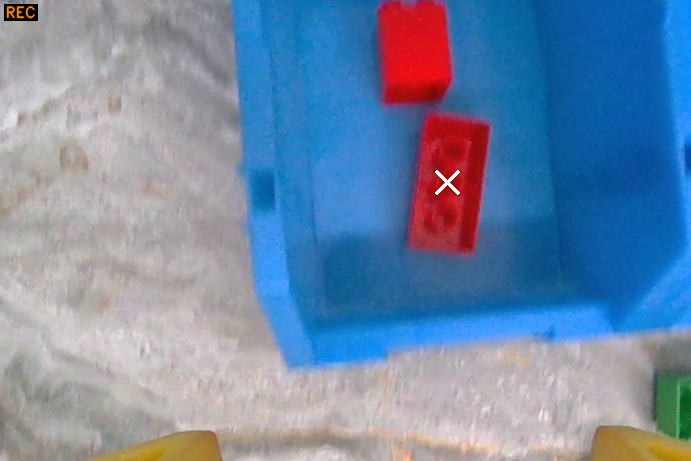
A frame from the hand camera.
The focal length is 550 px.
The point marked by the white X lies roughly 19.2 centimeters from the fingertips.
